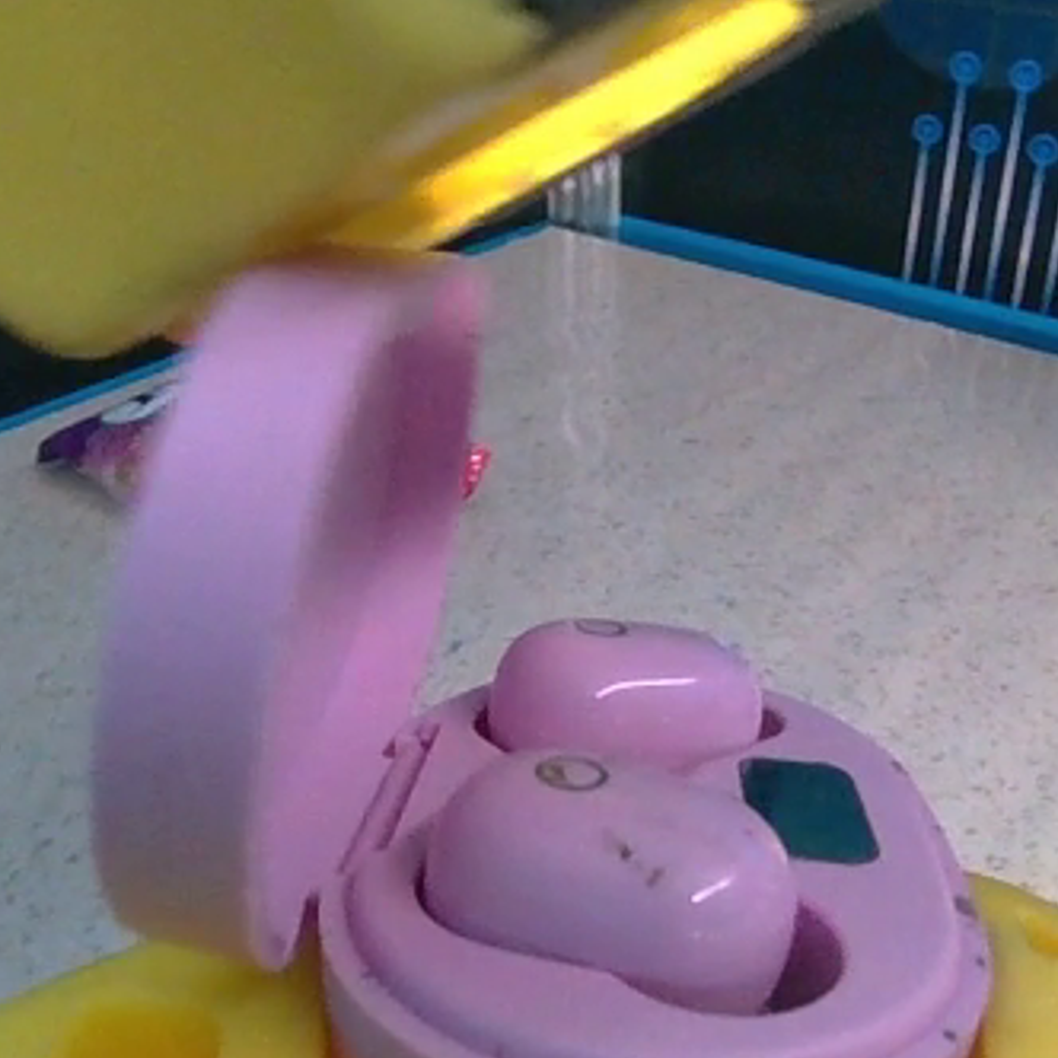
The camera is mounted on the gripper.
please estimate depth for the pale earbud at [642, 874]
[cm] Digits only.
6.4
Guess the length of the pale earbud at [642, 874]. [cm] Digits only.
2.0
